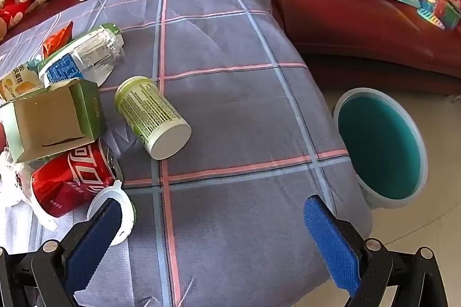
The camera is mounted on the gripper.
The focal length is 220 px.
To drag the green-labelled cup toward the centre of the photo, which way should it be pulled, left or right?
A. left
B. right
B.
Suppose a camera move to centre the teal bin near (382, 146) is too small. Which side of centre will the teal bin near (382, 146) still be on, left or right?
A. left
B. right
B.
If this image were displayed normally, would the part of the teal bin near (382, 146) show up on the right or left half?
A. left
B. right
B.
